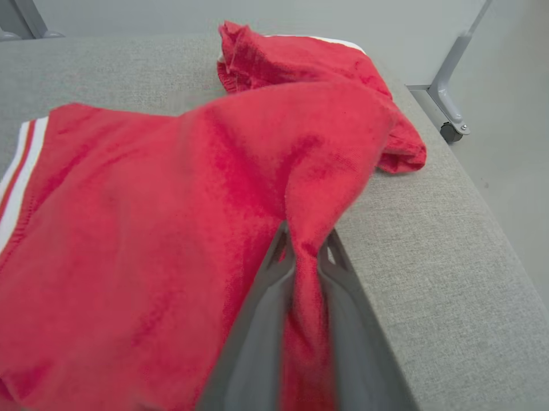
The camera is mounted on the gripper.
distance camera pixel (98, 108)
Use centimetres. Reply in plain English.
It's roughly 19.5 centimetres from the lens.
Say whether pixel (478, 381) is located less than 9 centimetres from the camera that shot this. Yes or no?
no
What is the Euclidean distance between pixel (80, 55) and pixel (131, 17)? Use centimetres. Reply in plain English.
About 35.7 centimetres apart.
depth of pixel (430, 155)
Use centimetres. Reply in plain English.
About 24.4 centimetres.
